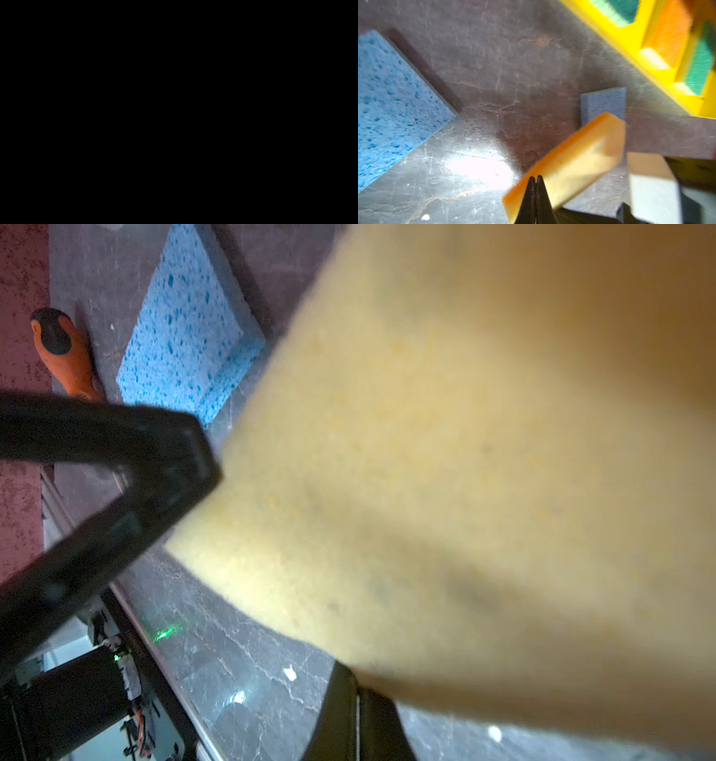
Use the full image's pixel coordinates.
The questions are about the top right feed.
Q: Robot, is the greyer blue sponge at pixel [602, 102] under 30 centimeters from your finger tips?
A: yes
